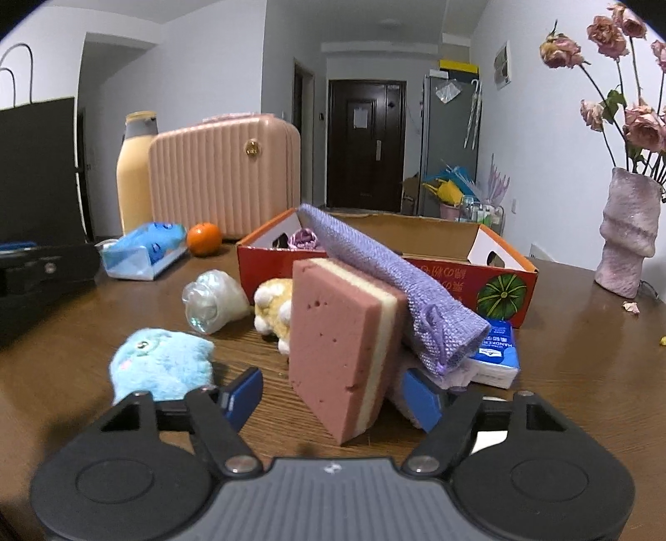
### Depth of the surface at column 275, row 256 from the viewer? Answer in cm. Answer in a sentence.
From the viewpoint of this photo, the surface at column 275, row 256 is 31 cm away.

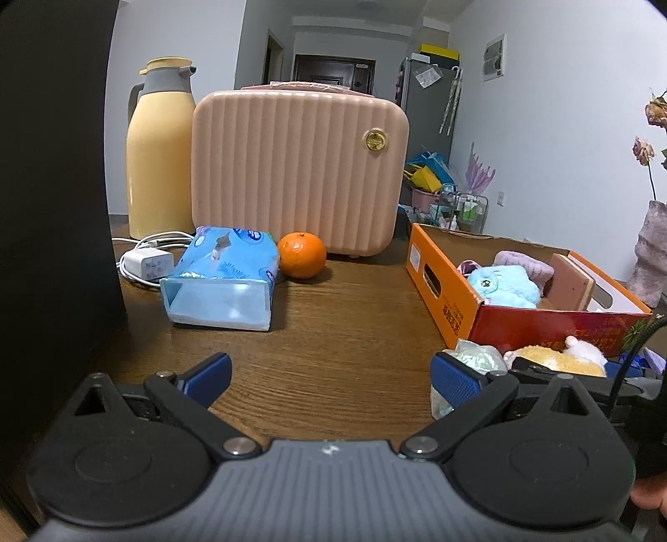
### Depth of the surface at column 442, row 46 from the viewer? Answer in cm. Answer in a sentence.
From the viewpoint of this photo, the surface at column 442, row 46 is 270 cm away.

